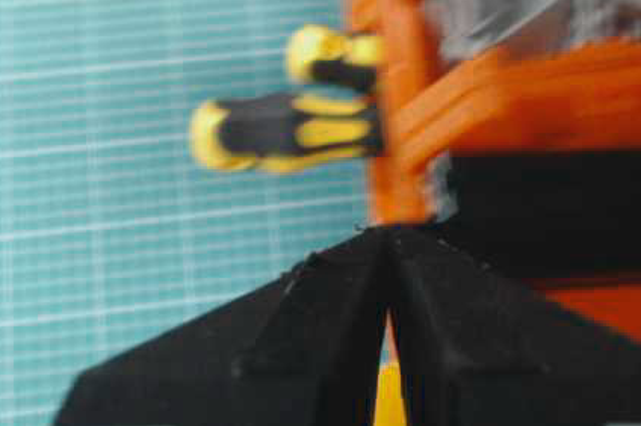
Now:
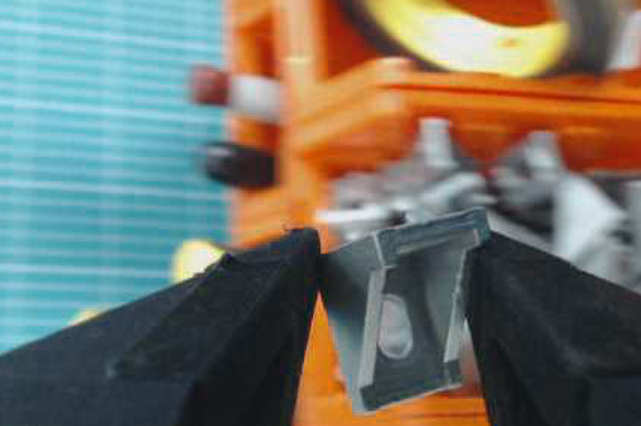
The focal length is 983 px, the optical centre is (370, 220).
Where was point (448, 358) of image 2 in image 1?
moved
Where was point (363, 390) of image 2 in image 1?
moved
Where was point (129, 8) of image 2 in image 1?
out of view
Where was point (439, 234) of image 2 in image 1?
moved
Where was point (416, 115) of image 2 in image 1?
out of view
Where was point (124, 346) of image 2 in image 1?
on the gripper
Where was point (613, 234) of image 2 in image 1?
out of view
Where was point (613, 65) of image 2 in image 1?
out of view
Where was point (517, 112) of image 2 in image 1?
out of view
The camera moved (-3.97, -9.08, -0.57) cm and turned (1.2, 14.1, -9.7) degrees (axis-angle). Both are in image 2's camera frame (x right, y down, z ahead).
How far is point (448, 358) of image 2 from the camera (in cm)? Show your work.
Match in image 1: it moved, so can't triangulate
Estimated depth ≈ 14.5 cm
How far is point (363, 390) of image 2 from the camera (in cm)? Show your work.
Match in image 1: it moved, so can't triangulate
Estimated depth ≈ 14.3 cm
